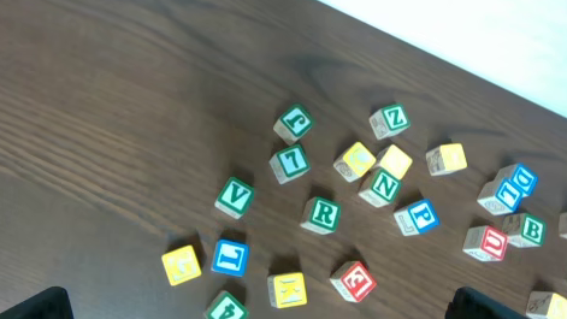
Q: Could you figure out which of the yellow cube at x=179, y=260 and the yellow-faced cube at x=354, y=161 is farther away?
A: yellow-faced cube
